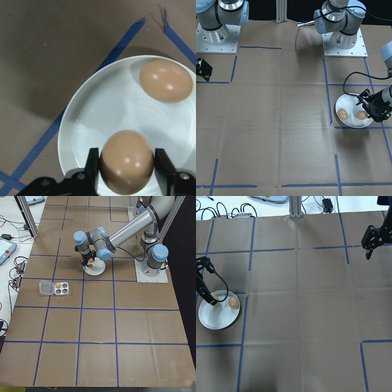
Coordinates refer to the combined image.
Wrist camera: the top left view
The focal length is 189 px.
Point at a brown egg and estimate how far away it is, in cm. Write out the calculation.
Location: (127, 161)
Edges: (100, 162), (153, 162)
Apparent span = 153 - 100 = 53 px
Real span ≈ 3.8 cm
Distance = focal length × real span / apparent span = 189 × 3.8 / 53 = 13.6 cm
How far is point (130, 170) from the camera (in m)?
0.123
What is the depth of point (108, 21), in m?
0.196
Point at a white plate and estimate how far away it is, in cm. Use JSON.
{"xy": [99, 114], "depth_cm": 20.6}
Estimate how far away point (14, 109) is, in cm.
19.2
